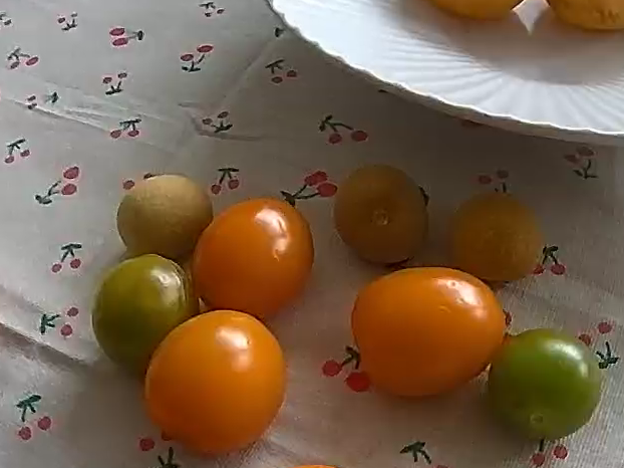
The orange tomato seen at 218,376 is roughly 3 centimeters across.
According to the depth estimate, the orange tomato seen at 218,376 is 17 centimeters from the camera.
